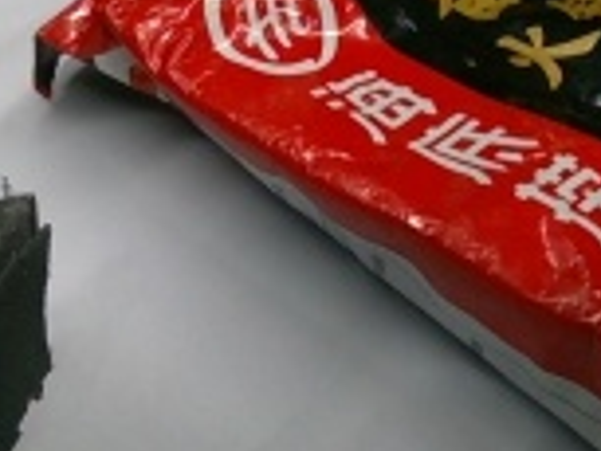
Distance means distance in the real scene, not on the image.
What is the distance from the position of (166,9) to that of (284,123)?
34 mm

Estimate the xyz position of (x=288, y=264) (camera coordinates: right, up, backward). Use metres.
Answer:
(-0.002, -0.007, -0.162)

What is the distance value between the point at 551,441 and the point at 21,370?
0.090m

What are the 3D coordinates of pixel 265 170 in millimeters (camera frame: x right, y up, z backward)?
(-6, 10, -147)

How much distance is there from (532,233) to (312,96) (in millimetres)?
46

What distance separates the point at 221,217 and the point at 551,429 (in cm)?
7.2

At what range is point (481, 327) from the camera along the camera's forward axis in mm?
133

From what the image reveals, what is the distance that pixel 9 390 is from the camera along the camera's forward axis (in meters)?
0.084

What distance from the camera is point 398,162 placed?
0.458ft

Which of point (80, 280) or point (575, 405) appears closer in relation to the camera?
point (575, 405)

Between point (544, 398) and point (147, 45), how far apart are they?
0.090 m

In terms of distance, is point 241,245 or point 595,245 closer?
point 595,245

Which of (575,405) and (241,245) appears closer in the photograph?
(575,405)

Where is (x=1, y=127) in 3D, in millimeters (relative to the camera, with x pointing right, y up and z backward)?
(-65, 22, -183)

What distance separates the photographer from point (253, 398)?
0.144 m

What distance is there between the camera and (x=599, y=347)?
0.117 meters

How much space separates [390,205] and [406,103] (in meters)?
0.029

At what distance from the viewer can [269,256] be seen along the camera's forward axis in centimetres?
16.3

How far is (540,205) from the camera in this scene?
13.1 cm

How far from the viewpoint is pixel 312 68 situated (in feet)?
0.513

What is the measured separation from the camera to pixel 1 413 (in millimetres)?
82
